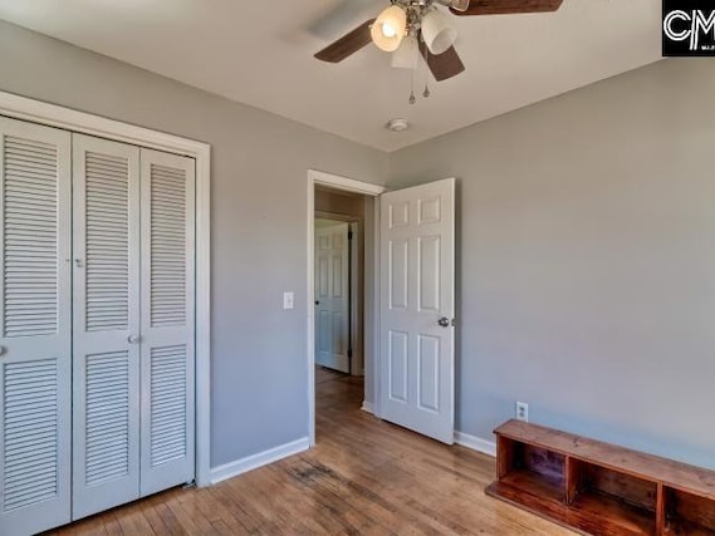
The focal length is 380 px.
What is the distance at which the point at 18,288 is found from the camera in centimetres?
183

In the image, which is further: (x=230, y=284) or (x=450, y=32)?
(x=230, y=284)

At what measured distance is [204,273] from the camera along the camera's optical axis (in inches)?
92.1

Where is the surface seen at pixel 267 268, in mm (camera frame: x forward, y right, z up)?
(2659, -620, 1)

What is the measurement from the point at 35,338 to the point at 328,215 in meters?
3.13

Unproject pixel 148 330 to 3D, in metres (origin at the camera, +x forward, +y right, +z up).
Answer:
(2.18, -1.17, -0.35)

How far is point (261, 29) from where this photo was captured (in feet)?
5.89

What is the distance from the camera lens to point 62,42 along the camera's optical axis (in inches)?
75.4

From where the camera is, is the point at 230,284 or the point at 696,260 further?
the point at 230,284

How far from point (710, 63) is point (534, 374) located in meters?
1.91

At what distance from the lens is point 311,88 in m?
2.34

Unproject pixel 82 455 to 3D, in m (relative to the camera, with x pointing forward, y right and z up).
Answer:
(1.98, -1.39, -0.95)

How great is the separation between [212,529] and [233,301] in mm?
1225

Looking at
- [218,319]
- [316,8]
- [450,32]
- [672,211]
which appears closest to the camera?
[450,32]

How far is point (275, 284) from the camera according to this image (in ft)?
8.87

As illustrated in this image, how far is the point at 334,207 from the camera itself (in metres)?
4.67

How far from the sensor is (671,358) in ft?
6.42

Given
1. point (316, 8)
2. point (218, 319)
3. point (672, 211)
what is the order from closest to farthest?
point (316, 8) → point (672, 211) → point (218, 319)

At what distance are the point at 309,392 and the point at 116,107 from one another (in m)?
2.17

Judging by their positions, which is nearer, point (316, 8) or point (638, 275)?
point (316, 8)

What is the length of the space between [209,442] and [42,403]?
0.88 metres

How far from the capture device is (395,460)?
265 cm

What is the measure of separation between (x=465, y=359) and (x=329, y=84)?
6.92ft
